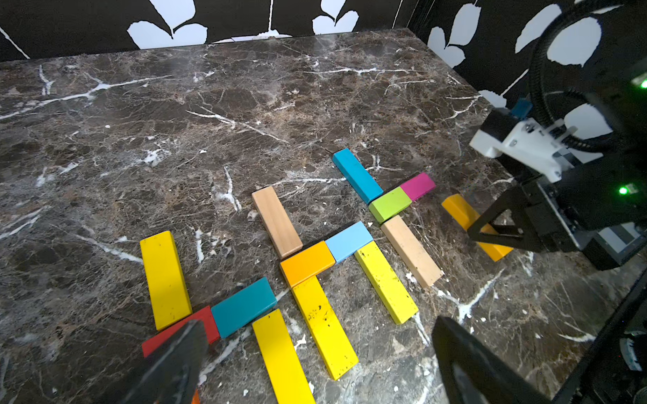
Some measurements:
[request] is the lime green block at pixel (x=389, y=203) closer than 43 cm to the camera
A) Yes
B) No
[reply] A
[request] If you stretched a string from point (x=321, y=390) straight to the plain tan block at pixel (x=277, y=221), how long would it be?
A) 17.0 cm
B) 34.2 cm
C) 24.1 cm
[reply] A
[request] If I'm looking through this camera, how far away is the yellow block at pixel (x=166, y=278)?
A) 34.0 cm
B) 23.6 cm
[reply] B
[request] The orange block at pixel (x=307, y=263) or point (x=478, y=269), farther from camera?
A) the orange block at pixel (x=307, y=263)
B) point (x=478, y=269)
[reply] B
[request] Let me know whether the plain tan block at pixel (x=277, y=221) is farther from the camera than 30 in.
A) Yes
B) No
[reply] B
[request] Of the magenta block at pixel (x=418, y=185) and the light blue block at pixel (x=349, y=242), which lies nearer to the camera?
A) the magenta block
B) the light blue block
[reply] B
